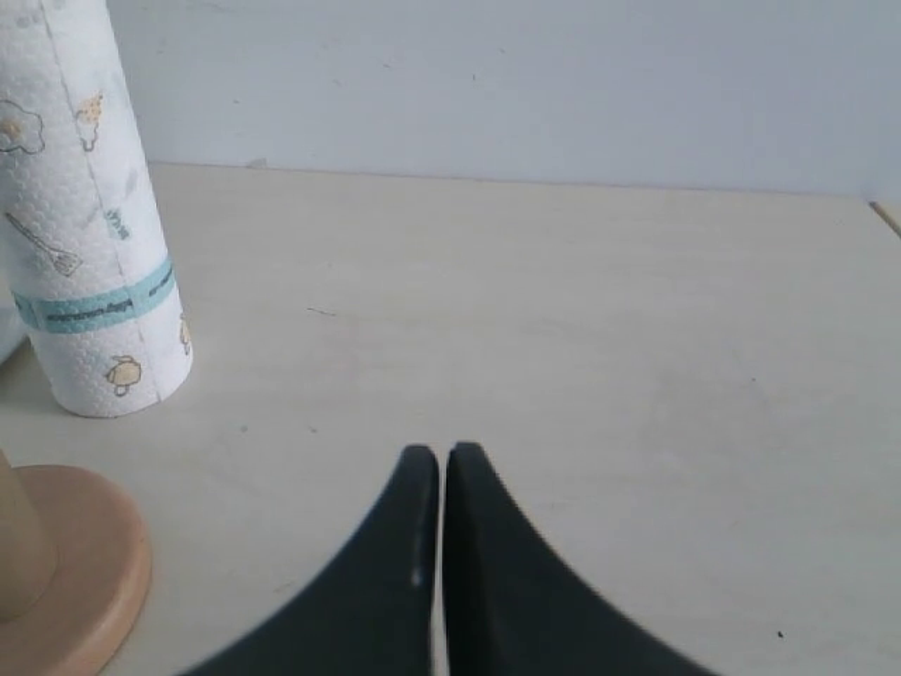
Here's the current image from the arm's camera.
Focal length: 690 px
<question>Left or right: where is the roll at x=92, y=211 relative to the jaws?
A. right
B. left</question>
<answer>B</answer>
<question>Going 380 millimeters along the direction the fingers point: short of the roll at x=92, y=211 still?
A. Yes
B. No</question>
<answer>B</answer>
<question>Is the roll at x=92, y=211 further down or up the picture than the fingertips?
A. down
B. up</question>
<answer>B</answer>
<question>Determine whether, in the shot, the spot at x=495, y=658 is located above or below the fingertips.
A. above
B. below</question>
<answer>B</answer>
